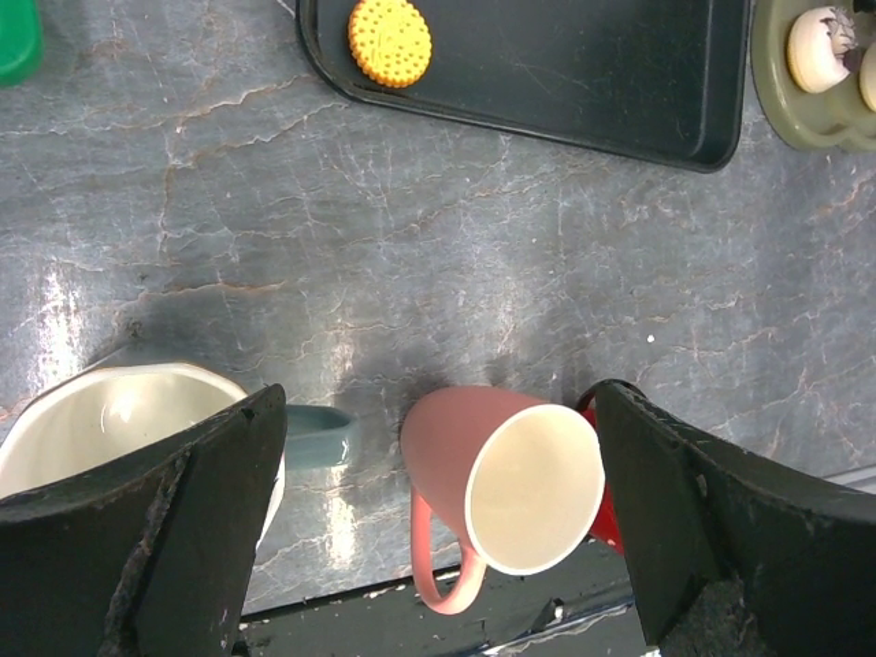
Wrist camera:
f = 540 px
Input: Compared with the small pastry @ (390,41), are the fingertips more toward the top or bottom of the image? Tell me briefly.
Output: The fingertips are nearer the bottom of the image than the small pastry @ (390,41).
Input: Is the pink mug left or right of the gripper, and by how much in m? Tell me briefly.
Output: It comes to 0.034 metres to the right.
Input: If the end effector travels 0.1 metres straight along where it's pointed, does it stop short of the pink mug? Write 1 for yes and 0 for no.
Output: 0
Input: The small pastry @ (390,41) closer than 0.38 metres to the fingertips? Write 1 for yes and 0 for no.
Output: 1
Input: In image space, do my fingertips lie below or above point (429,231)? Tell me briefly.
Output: The fingertips appear below point (429,231) in the photo.
